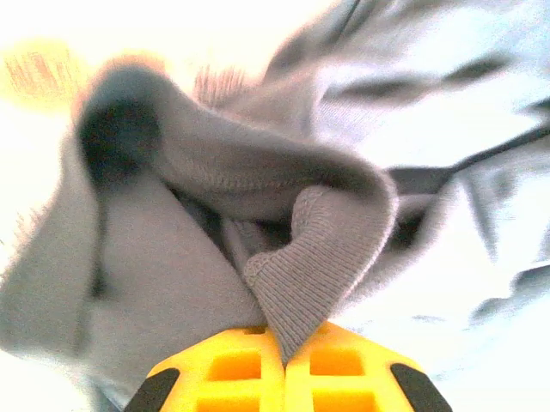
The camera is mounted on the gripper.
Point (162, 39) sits 171 mm from the camera.
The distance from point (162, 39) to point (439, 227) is 164 mm.
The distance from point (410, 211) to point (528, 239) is 64 mm.
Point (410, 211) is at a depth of 157 mm.
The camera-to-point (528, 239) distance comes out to 165 mm.
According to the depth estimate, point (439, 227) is 148 mm from the camera.
